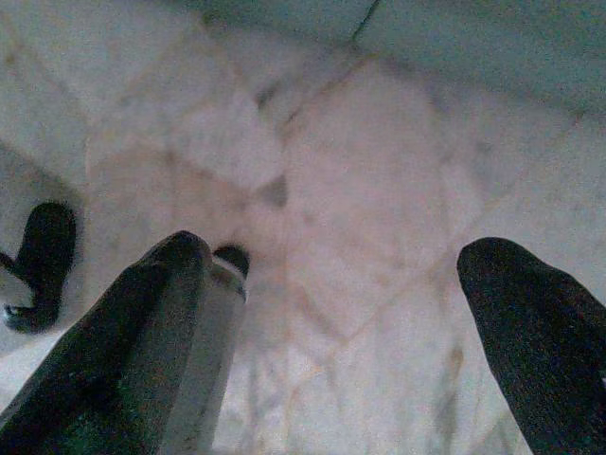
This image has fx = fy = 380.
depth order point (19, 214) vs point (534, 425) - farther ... point (19, 214)
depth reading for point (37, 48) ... 22.2 inches
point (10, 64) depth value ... 22.0 inches
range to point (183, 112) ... 23.4 inches
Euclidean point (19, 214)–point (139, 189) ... 6.9 inches
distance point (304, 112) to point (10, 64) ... 17.3 inches
